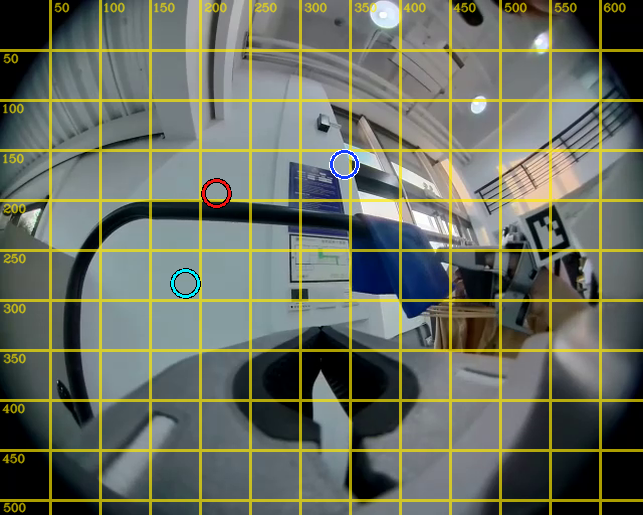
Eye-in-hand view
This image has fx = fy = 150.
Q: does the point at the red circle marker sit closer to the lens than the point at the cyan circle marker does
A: no
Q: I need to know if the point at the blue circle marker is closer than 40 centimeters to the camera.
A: no
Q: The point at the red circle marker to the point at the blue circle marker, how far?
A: Looks like 81.7 centimeters.
